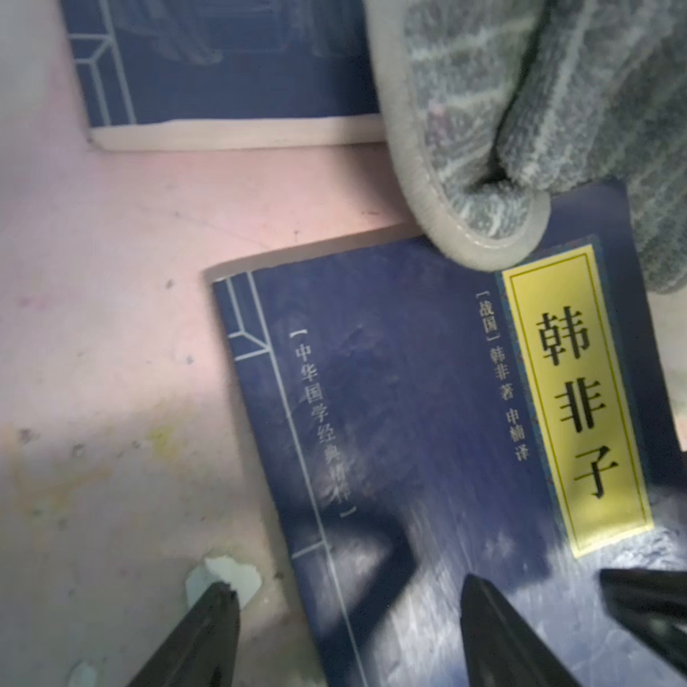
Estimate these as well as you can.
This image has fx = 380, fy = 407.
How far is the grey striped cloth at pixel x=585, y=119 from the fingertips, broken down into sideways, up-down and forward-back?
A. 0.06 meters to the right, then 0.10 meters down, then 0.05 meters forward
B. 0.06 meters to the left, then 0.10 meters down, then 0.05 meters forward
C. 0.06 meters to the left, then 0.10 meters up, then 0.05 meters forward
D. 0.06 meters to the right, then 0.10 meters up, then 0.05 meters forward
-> D
